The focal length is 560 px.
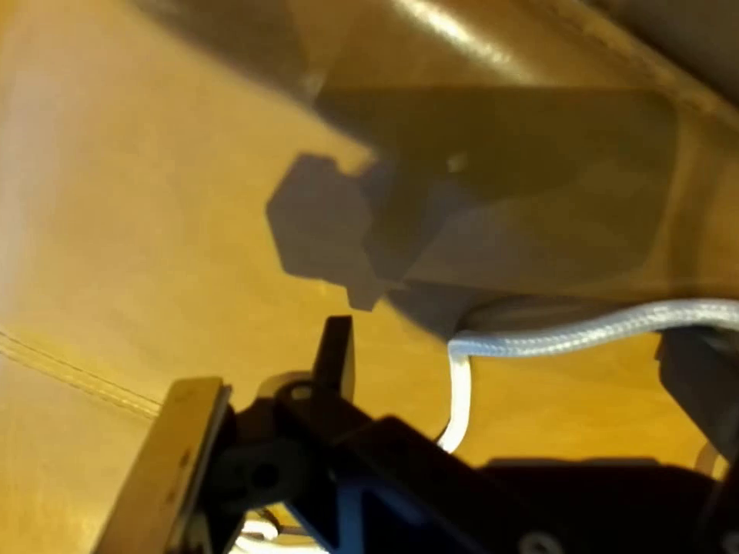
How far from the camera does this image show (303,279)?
0.627 ft

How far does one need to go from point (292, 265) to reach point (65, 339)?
11.5cm

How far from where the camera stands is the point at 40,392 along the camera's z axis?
263 mm

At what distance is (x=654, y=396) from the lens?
0.616ft

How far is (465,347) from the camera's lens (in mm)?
181

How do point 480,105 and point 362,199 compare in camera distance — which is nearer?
point 480,105

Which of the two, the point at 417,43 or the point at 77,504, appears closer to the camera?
the point at 417,43

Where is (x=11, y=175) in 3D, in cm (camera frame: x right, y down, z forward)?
(-11.6, -3.3, 19.3)

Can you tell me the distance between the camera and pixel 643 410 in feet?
0.631

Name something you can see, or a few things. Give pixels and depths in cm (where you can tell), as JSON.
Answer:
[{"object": "white braided cord", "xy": [609, 326]}, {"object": "tan leather seat", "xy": [108, 230], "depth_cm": 19.7}]

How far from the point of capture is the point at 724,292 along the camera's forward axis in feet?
0.512

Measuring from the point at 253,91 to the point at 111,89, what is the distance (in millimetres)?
43

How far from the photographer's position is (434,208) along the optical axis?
162 millimetres

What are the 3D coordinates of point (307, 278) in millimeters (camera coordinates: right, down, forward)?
(-20, 1, 191)

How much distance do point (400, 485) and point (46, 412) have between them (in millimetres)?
244

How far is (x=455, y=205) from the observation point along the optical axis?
16.0cm

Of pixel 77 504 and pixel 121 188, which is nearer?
pixel 121 188
